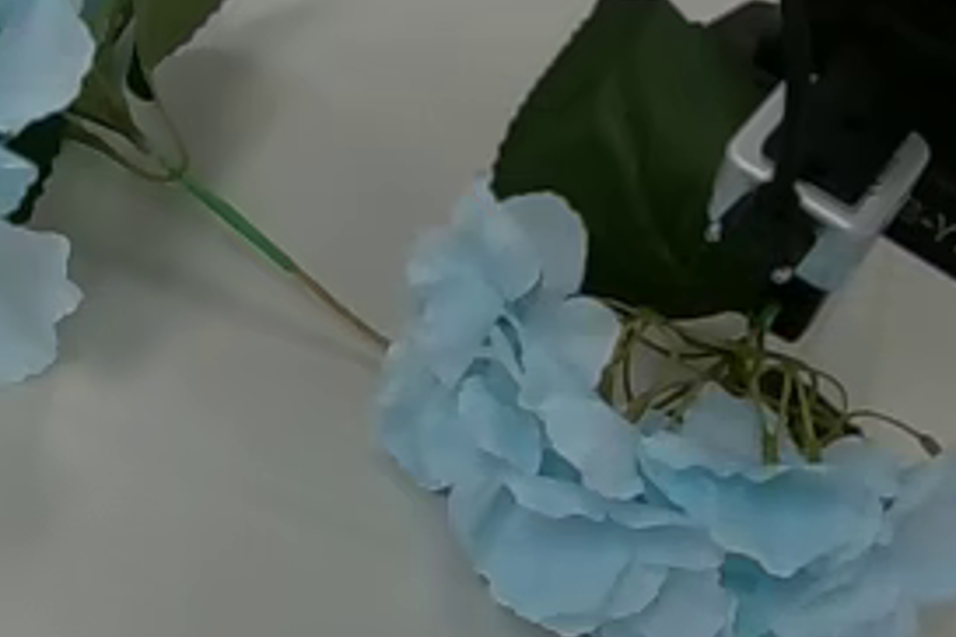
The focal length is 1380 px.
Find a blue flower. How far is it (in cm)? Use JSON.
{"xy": [702, 561], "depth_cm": 34.2}
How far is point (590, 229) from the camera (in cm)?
38.2
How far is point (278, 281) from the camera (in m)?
0.418
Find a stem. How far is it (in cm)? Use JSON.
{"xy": [222, 211], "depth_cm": 41.5}
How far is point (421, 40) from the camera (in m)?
0.497
